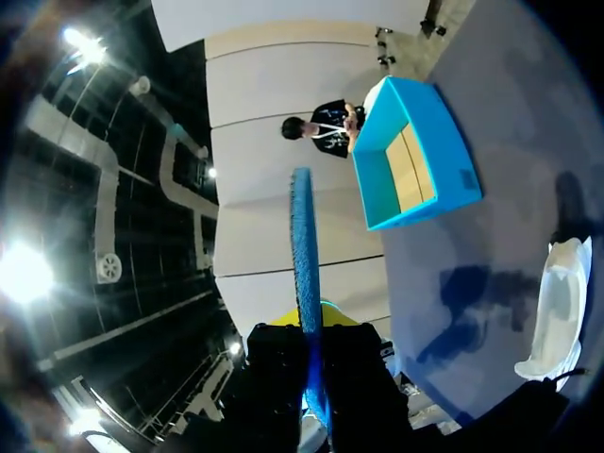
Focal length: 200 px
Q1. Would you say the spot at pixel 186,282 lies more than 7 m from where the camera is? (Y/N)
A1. N

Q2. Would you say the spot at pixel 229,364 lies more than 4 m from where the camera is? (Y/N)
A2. Y

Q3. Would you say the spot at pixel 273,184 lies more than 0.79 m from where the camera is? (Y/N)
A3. Y

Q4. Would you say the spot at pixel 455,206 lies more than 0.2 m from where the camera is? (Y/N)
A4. Y

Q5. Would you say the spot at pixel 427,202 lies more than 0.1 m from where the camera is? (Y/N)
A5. Y

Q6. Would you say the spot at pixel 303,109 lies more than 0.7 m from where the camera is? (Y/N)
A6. Y

